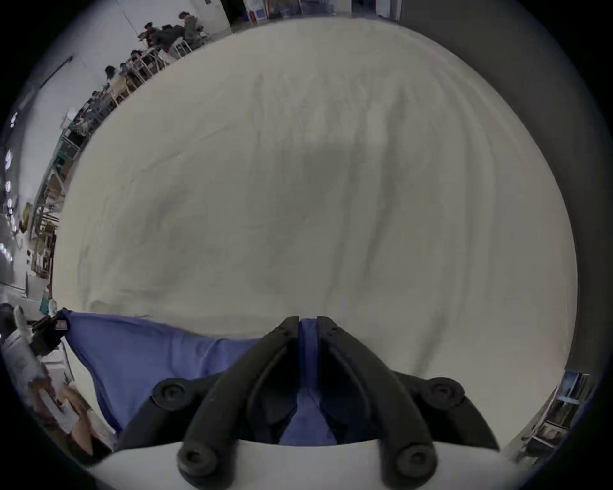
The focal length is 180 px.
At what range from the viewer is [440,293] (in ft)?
1.312

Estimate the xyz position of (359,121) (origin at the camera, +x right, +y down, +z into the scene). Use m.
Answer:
(0.151, -0.355, 0.429)

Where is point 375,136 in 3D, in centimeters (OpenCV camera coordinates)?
(19.1, -30.2, 42.3)

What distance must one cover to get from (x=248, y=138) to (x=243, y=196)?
0.189 meters

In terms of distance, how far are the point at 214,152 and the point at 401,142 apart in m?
0.573

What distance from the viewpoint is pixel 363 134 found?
0.428 metres

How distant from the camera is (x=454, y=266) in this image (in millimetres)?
396

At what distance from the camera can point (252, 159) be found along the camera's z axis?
0.474 metres

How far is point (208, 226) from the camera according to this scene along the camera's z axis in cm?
48.8

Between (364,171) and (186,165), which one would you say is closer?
(364,171)

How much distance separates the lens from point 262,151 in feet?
1.542

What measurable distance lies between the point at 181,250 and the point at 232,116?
481mm

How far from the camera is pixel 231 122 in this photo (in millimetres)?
486

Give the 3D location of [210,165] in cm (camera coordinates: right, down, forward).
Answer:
(-30.4, -25.6, 49.1)

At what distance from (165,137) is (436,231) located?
99.6 cm

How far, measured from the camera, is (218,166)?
0.488m

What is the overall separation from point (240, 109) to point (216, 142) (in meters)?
0.144

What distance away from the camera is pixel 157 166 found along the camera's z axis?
19.51 inches

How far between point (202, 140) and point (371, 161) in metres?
0.553
